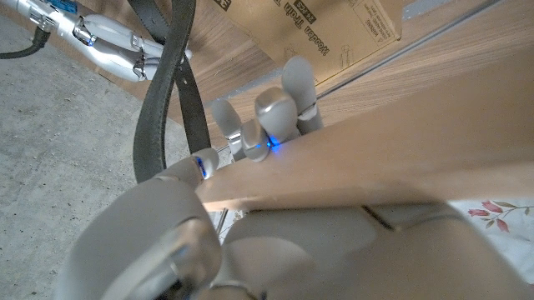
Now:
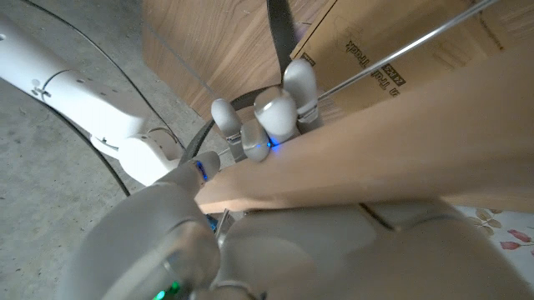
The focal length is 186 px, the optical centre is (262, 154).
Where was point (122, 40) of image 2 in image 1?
out of view
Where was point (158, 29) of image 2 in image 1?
out of view
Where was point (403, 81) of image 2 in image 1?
[314, 18]
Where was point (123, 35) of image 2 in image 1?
out of view
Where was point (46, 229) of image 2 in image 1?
out of view
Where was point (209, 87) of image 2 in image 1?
hidden
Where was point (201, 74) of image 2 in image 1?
hidden
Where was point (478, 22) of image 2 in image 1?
out of view
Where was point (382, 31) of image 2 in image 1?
out of view
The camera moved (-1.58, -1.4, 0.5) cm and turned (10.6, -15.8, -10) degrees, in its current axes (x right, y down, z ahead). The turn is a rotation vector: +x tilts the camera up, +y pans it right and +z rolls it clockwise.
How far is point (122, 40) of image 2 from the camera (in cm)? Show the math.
Match in image 1: out of view, so can't triangulate
Depth ≈ 66.0 cm
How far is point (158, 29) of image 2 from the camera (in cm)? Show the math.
Match in image 1: out of view, so can't triangulate
Depth ≈ 49.4 cm
